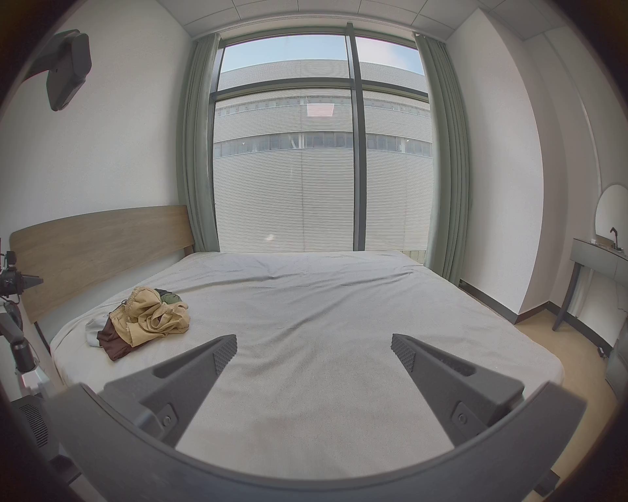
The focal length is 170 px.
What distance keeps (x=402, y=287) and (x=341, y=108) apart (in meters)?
1.645

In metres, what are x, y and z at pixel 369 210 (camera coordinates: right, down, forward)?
(0.497, -0.360, 1.452)

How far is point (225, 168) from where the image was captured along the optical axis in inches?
56.73

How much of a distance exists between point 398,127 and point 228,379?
200.7 cm

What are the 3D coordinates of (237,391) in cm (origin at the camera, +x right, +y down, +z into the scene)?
(-17.7, 32.4, 30.3)

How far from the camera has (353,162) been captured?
1447 mm

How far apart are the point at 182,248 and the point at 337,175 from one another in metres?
1.564

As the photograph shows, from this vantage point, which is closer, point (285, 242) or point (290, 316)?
point (290, 316)

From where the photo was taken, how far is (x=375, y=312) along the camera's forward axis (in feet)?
1.966

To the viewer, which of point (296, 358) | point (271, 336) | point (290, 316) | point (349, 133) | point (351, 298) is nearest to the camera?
point (296, 358)

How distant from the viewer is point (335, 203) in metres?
1.537

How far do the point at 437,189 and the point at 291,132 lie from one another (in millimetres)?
1425

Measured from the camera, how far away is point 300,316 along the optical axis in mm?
592

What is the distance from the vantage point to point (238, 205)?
59.82 inches

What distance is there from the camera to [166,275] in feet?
3.009

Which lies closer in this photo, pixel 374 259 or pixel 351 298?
pixel 351 298

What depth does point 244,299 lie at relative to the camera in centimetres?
70.4

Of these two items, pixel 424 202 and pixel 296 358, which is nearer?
pixel 296 358

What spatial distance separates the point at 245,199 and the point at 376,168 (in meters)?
1.236

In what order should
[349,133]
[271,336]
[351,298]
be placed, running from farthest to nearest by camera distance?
[349,133]
[351,298]
[271,336]

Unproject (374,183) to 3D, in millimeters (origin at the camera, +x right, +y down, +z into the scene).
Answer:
(537, -600, 1396)

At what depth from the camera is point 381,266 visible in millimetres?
1075

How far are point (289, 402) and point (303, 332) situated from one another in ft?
0.767
